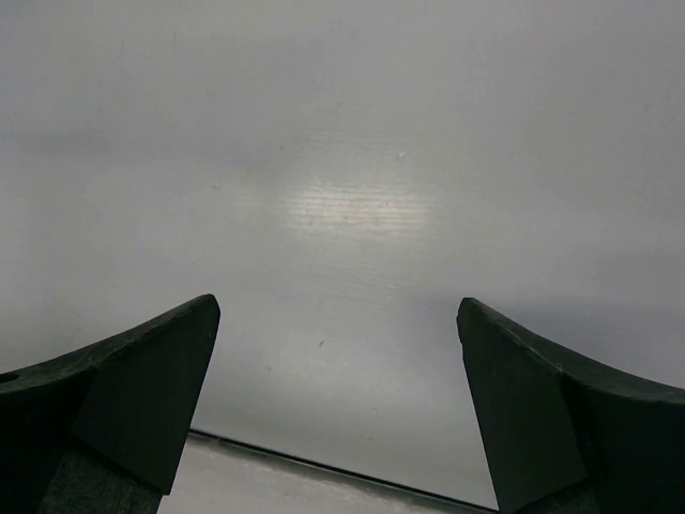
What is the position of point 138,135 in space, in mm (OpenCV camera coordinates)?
(-216, -120, 422)

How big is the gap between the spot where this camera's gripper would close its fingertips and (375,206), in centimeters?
21.6

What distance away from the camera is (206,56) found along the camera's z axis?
1.301 ft

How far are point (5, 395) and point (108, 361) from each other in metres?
0.024

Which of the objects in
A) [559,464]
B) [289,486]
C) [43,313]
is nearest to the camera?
[559,464]

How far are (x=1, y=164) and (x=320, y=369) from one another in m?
0.439

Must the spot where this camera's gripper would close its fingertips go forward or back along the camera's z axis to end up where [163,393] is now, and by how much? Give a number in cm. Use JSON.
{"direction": "back", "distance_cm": 3.8}

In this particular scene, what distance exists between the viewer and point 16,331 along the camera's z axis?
1.571ft

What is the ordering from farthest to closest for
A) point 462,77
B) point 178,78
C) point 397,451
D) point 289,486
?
point 178,78 > point 289,486 > point 397,451 > point 462,77

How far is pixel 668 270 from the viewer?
0.974ft

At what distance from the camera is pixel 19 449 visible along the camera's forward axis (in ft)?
0.212

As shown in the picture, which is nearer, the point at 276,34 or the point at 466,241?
the point at 466,241

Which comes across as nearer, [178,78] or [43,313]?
[178,78]

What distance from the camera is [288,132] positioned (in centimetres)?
37.6

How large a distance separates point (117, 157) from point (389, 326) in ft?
1.069

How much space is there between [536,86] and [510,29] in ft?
0.162

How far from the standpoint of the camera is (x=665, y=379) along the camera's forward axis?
0.299m

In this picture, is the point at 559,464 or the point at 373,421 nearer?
the point at 559,464

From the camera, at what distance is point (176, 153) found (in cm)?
41.0

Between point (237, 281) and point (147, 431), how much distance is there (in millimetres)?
299

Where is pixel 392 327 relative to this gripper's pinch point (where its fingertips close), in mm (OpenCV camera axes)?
(40, 43, 206)

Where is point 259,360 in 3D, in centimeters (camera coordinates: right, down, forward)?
(-8.6, 9.9, 39.2)

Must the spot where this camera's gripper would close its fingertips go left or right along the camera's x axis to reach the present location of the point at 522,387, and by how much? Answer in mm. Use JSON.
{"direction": "right", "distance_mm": 43}

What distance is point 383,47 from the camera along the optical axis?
349 millimetres

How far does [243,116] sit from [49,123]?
0.240m

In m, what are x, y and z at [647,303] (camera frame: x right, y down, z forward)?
(0.214, 0.036, 0.301)

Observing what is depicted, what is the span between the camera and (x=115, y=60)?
0.427 m
